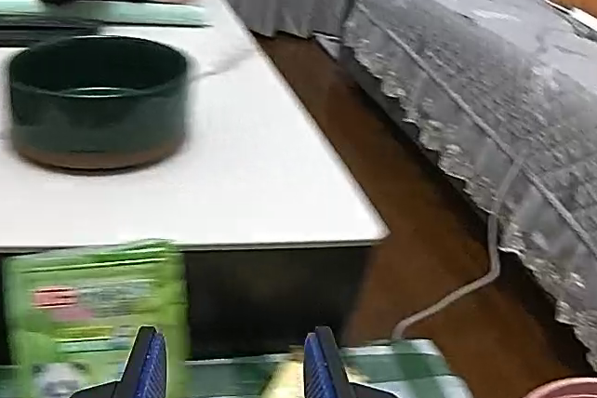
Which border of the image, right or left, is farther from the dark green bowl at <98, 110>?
Right.
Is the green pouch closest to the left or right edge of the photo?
Left.
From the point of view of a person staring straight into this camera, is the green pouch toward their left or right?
Right.
